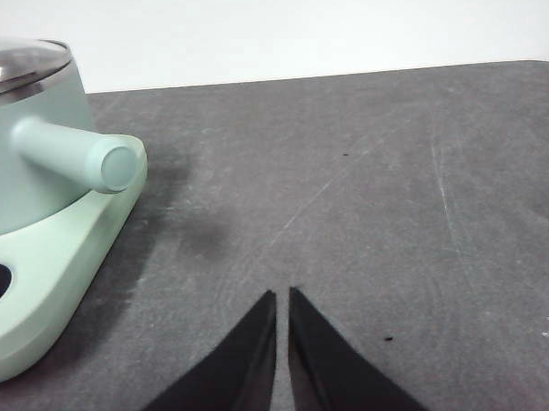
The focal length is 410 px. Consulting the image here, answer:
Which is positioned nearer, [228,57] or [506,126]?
[506,126]

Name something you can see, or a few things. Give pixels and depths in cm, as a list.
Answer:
- steamer [23, 162]: 26.0 cm

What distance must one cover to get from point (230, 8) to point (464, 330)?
1.879 feet

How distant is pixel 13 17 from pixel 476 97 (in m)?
0.71

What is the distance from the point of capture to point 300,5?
63.2 centimetres

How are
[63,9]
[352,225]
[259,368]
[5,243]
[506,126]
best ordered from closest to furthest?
[259,368], [5,243], [352,225], [506,126], [63,9]

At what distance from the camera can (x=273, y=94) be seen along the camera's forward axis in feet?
2.08

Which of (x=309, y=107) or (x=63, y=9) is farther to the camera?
(x=63, y=9)

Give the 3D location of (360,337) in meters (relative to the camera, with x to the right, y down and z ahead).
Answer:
(0.052, 0.081, 0.250)

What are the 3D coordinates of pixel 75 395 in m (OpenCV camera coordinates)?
(-0.112, 0.107, 0.233)

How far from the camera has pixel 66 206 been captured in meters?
0.29

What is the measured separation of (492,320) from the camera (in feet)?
0.83

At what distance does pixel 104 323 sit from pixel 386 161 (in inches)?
12.01

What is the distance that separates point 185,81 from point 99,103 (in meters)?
0.14

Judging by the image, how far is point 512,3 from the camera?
0.63 metres

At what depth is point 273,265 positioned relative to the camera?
0.31 metres

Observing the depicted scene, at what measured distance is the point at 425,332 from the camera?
250 mm

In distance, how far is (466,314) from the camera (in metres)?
0.26
